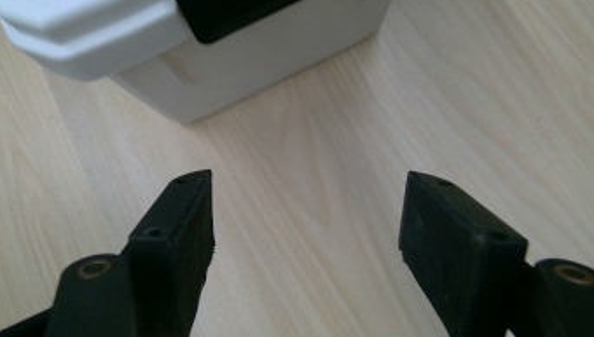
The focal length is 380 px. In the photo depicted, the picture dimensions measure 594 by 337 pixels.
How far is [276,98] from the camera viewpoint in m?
0.256

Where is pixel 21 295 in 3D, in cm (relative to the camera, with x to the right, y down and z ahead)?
(-18.3, 8.5, 23.8)

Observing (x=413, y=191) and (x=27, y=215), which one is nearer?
(x=413, y=191)

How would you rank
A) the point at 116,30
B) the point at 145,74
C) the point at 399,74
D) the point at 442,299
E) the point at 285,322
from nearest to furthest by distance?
the point at 442,299
the point at 116,30
the point at 145,74
the point at 285,322
the point at 399,74

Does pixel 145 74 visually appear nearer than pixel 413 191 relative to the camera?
No

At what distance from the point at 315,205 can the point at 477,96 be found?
127 mm

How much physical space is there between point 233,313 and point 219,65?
0.495 feet

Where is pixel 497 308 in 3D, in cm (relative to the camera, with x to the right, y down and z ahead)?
(3.8, 2.7, 7.5)

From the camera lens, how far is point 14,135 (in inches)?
9.97

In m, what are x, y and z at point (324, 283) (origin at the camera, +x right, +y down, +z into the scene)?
(0.017, 0.072, 0.239)

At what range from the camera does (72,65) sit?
0.397ft

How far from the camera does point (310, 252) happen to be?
24.2cm

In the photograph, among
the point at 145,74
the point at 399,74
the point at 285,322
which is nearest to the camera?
the point at 145,74

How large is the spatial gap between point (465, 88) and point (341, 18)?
0.104 metres

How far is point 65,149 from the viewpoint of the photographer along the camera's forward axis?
25.2 centimetres

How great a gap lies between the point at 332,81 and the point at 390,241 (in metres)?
0.111

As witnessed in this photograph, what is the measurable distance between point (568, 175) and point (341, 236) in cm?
14.7

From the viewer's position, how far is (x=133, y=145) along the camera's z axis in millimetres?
251

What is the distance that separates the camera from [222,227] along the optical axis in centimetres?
24.4

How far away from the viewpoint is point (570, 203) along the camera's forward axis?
246mm

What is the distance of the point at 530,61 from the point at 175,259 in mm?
272

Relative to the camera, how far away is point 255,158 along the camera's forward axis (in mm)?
250

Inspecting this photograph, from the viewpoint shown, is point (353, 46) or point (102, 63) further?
point (353, 46)
